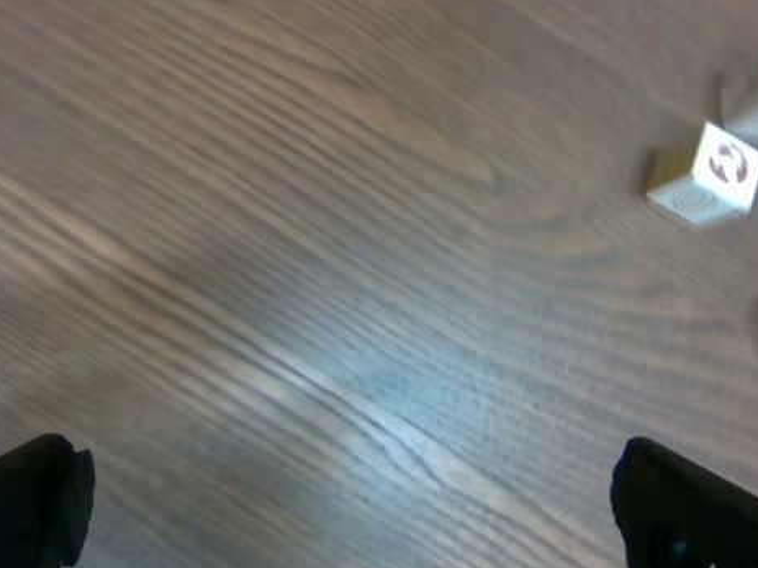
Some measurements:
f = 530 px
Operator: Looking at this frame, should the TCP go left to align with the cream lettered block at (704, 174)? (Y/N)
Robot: N
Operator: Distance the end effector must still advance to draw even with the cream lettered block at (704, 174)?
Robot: About 160mm, forward only.
